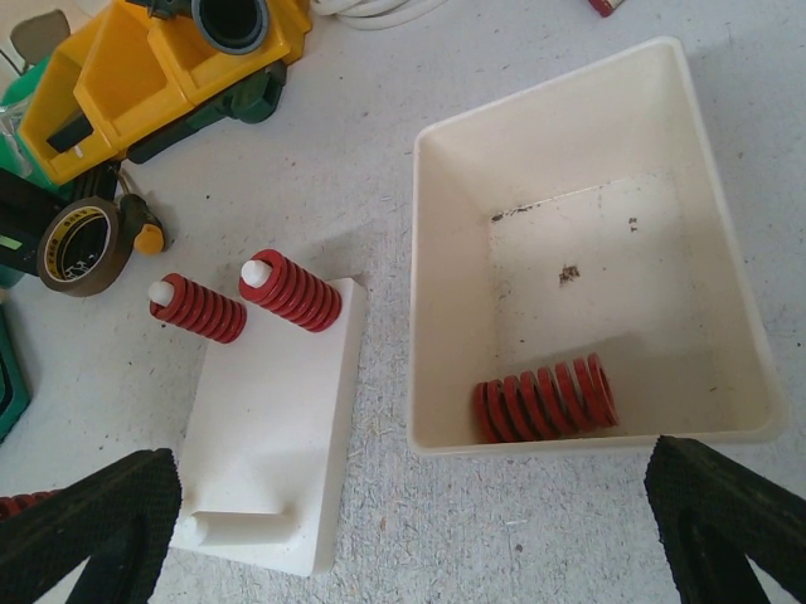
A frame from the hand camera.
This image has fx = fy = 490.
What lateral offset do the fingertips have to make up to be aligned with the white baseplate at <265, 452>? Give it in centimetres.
7.9 cm to the left.
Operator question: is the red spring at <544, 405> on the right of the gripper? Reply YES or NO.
YES.
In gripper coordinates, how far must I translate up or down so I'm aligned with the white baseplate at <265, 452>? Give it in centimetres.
12.9 cm down.
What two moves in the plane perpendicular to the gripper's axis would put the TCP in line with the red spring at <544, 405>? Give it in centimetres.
5.6 cm to the right, 5.3 cm down.
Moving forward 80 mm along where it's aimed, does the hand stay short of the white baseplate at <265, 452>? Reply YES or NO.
YES.
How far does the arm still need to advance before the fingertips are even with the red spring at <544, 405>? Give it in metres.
0.086 m.
